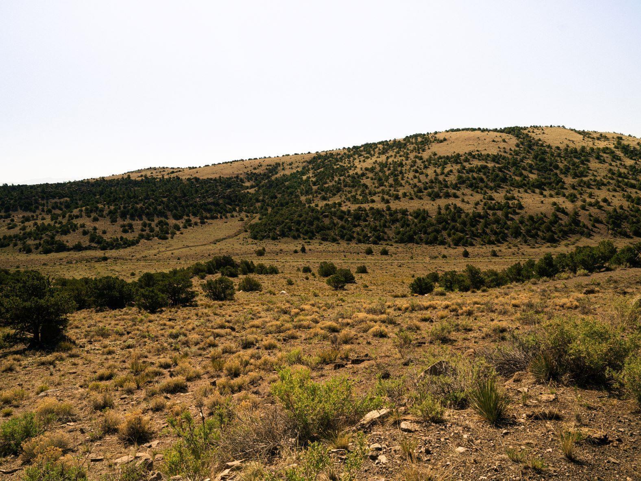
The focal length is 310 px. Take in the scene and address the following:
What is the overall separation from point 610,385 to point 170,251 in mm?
61417

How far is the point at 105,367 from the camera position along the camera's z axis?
11400 millimetres

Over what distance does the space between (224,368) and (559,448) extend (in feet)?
29.9

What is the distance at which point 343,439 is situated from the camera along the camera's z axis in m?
4.77

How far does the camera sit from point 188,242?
63.2 meters

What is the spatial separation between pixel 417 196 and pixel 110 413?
69.9 m

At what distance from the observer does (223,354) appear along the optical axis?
12.1 m

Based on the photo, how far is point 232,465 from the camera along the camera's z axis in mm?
4970

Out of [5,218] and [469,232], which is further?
[5,218]

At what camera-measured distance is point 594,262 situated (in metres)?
25.3

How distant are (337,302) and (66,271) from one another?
42.4 m

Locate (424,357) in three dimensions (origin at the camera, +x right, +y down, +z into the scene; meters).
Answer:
(3.25, 3.62, 9.30)

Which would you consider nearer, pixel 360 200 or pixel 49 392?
pixel 49 392

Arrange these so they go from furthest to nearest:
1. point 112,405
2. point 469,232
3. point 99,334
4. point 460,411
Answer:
1. point 469,232
2. point 99,334
3. point 112,405
4. point 460,411

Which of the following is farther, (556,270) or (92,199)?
(92,199)

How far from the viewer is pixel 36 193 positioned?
273 ft

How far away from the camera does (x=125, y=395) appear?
30.4 ft

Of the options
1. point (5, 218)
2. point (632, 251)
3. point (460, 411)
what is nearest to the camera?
point (460, 411)

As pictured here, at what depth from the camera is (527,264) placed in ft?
91.2

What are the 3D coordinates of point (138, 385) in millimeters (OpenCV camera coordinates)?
(-5623, 4529, 9780)

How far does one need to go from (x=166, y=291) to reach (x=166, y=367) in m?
12.3

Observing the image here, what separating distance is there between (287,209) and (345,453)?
73264 mm

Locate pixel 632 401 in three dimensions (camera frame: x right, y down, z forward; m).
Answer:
(5.23, 2.70, 4.86)
